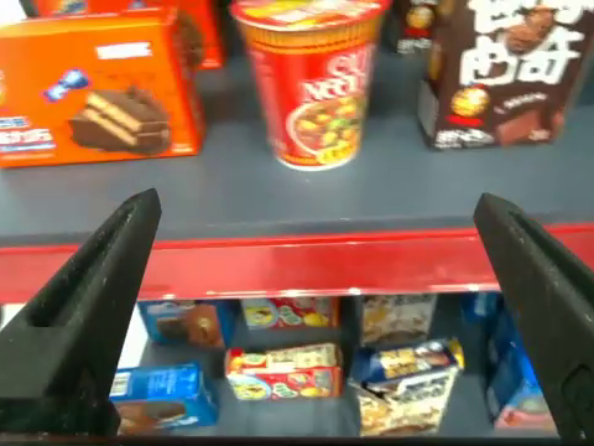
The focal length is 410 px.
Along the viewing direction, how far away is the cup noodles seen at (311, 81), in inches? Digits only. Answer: 9.3
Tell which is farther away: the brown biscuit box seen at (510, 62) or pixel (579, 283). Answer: brown biscuit box seen at (510, 62)
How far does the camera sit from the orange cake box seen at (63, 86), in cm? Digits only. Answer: 27.2
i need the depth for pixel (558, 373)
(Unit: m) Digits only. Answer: 0.089
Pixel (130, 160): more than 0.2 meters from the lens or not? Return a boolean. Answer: True
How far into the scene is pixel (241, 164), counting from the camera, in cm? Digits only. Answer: 30.0
